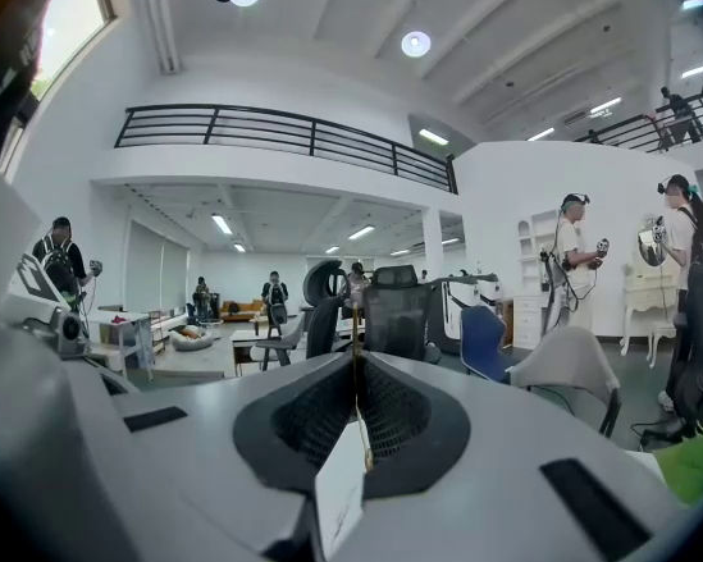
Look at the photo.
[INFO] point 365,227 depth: 4.13 m
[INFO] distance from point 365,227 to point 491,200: 2.56 m
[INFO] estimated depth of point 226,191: 2.30 m
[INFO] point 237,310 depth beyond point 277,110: 3.82 m
